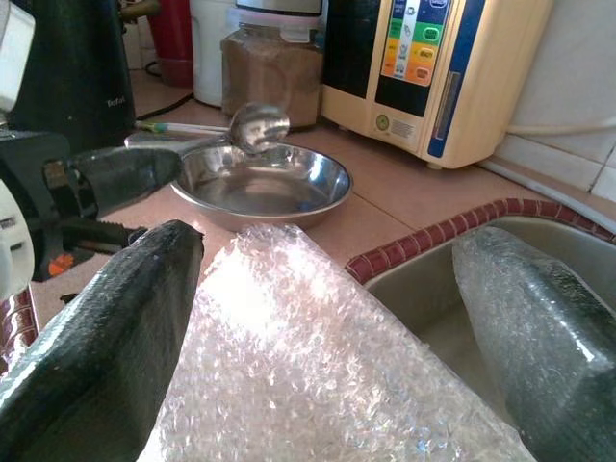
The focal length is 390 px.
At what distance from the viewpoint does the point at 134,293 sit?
6.5cm

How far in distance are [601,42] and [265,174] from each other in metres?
0.40

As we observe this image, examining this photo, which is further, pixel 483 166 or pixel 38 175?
pixel 483 166

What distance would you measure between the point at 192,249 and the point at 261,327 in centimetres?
11.2

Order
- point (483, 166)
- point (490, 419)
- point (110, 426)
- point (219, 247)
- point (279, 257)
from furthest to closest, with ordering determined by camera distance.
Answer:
point (483, 166) → point (219, 247) → point (279, 257) → point (490, 419) → point (110, 426)

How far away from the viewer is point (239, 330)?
19.5cm

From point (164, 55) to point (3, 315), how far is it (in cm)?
59.0

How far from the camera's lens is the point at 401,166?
48.3 cm

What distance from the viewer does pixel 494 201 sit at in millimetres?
426

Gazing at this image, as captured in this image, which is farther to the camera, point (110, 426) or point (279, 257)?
point (279, 257)

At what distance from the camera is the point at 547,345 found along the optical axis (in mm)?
66

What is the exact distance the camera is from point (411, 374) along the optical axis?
0.543 ft

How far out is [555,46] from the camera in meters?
0.46

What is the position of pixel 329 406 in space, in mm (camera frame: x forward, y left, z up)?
(161, -9, -76)

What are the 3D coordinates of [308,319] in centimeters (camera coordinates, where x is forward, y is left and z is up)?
(19.4, -0.1, -4.7)

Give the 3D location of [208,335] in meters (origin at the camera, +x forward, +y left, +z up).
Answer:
(0.194, 0.049, -0.055)

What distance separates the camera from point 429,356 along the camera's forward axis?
17.0cm

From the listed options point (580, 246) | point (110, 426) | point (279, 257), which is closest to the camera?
point (110, 426)

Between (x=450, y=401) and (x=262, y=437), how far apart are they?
0.251 feet

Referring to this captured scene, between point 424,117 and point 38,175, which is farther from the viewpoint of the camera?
point 424,117

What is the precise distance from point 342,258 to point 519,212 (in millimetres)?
241

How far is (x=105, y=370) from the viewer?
0.06m

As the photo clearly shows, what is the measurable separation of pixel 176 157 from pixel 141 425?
0.698ft
